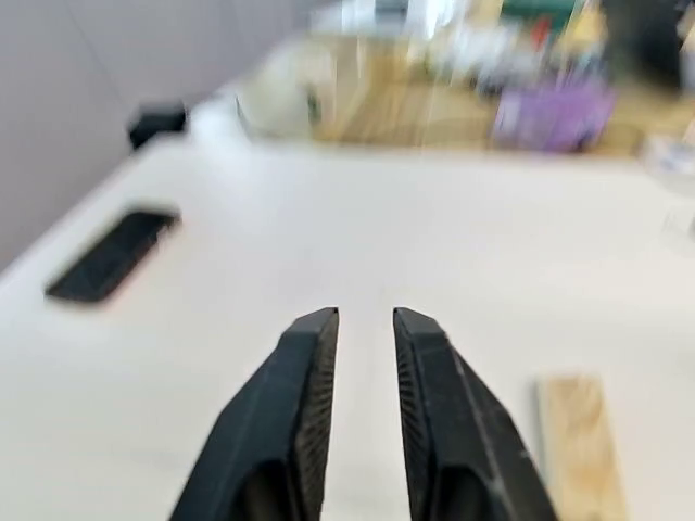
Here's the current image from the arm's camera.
[request] Pick the farther one: the point at <593, 411> or the point at <88, 270>.
[reply] point at <88, 270>
[request] How far away from the viewer does the point at <492, 79> sit? Measure in cm.
[reply] 59.7
[request] Give me the depth of the point at <330, 109>. Measure in cm.
[reply] 57.1
[request] From where this photo was taken, how far away is the point at <123, 223>? Measure in cm.
[reply] 39.1
[request] Work out whether the point at <179, 242> or the point at <432, 72> is the more distant one.
[reply] point at <432, 72>
[request] Please compute the straight-line distance between the point at <432, 72> and the point at <123, 223>. Measure in cm.
[reply] 65.5
